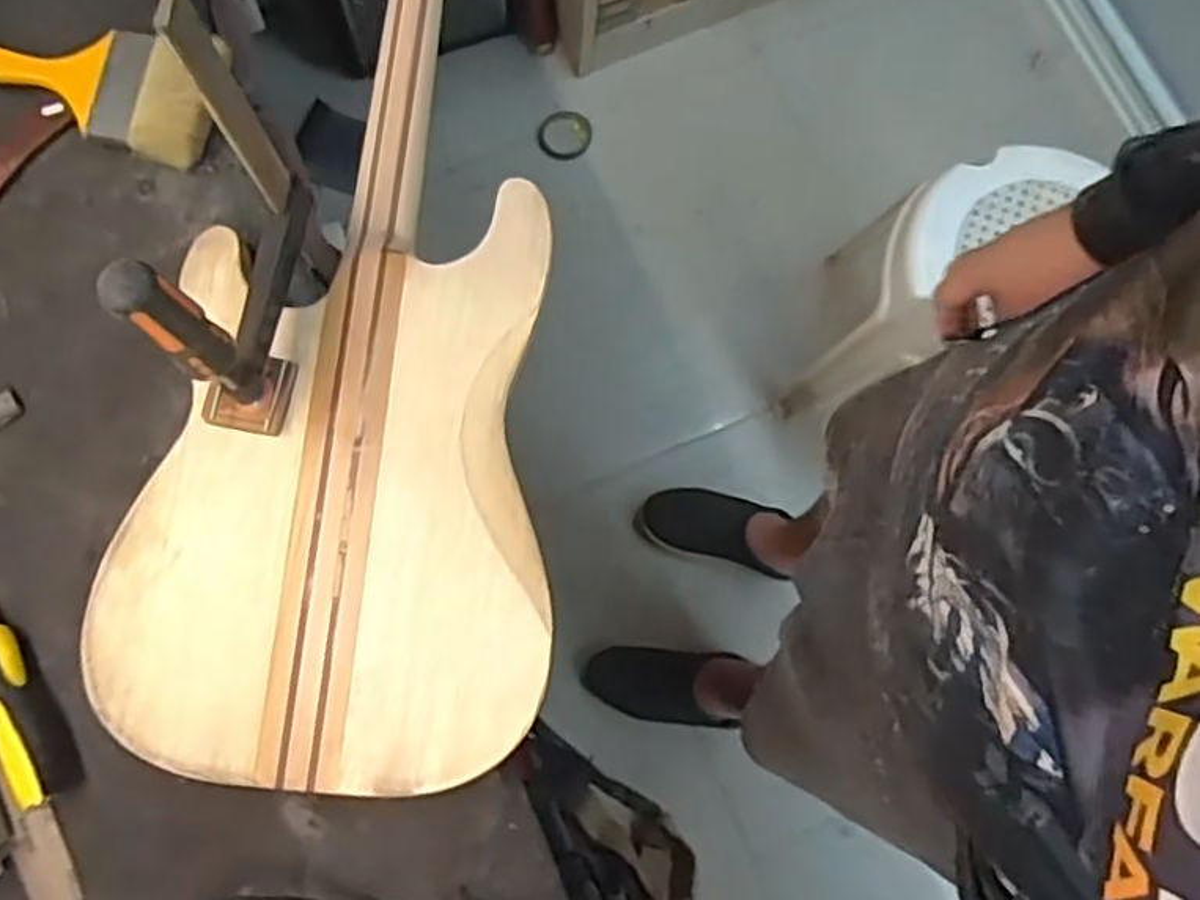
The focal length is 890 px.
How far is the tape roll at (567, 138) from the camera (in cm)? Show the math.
Opposite edges: (535, 135), (593, 135)
True span ≈ 10.3 cm
Apparent span = 593 − 535 = 58 px
Depth = focal length × true span / apparent span = 890 × 10.3 / 58 = 158.1 cm
